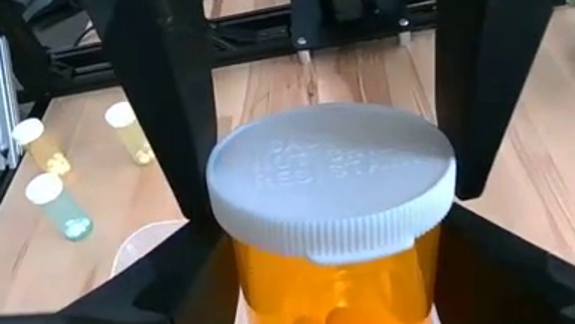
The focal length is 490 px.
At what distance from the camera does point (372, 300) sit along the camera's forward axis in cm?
8.2

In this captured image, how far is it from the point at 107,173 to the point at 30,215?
0.249 feet

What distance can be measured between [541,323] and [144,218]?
384 millimetres

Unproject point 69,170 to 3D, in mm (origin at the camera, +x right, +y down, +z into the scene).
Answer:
(-206, 7, 461)

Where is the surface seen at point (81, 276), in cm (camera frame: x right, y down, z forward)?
(-16.2, 9.0, 38.9)

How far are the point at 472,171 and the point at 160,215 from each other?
355 mm

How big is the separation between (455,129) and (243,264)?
4.5 centimetres

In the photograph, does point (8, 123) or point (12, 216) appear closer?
point (12, 216)

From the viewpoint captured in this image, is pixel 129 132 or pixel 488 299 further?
pixel 129 132

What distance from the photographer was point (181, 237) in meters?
0.084

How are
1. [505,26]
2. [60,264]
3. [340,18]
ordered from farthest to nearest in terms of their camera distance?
1. [340,18]
2. [60,264]
3. [505,26]

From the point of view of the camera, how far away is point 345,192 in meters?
0.078

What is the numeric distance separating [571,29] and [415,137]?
45.9 centimetres

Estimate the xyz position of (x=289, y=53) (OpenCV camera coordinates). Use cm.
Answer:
(0.3, -11.8, 52.2)

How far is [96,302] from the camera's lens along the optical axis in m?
0.063

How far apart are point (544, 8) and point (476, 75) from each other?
0.014 m

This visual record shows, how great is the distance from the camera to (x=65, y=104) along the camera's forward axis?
548 mm

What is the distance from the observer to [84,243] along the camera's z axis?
410mm

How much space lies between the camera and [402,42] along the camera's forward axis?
493 mm

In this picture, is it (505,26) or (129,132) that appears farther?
(129,132)

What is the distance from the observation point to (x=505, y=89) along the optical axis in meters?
0.079

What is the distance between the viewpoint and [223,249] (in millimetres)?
84

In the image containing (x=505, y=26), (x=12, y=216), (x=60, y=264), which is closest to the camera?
(x=505, y=26)
